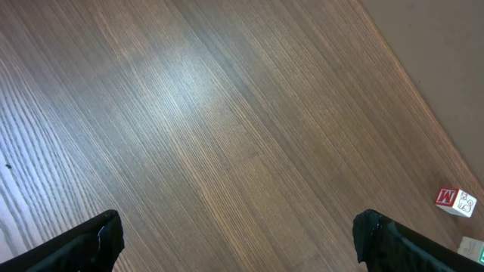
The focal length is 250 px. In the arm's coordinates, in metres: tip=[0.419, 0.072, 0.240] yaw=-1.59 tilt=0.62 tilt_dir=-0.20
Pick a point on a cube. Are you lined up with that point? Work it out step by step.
Cube: pixel (454, 200)
Spot straight below the gripper: (218, 187)
Gap right in the picture ≈ 0.337 m
Gap up in the picture ≈ -0.019 m
Picture right, in the arm's axes = (cos(yaw), sin(yaw)) = (cos(-1.59), sin(-1.59)) = (-0.019, -1.000)
Picture up, in the arm's axes = (-sin(yaw), cos(yaw)) = (1.000, -0.019)
Move = gap right * picture right + gap up * picture up = 0.337 * (-0.019, -1.000) + (-0.019) * (1.000, -0.019) = (-0.025, -0.337) m
Target = tip + move = (0.419, 0.072) + (-0.025, -0.337) = (0.394, -0.265) m
Length of the move = sqrt((-0.025)^2 + (-0.337)^2) = 0.338 m
Lined up (within 0.02 m)? 0.338 >= 0.02, so no
